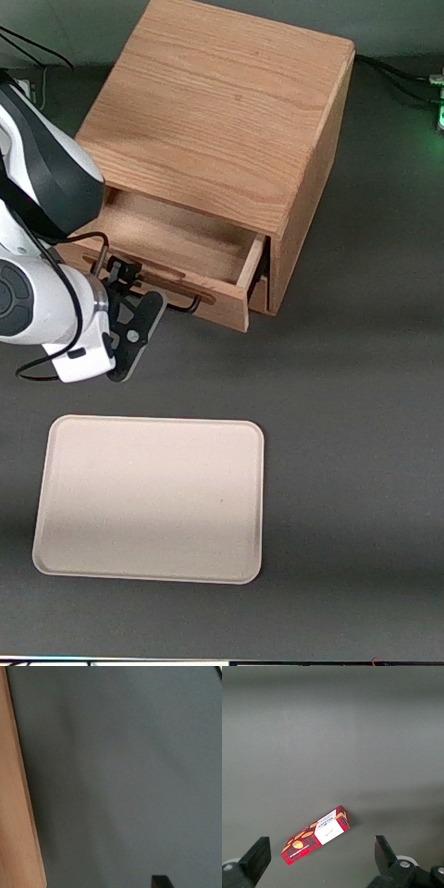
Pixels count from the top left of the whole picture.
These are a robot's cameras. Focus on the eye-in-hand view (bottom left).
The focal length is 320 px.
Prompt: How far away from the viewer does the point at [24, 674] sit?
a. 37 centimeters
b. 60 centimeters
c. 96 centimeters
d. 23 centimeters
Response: a. 37 centimeters

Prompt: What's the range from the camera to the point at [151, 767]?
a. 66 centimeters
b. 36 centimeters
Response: b. 36 centimeters

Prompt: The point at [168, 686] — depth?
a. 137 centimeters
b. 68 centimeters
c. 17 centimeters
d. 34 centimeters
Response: d. 34 centimeters

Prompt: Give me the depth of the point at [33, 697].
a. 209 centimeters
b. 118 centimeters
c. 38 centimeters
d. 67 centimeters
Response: c. 38 centimeters

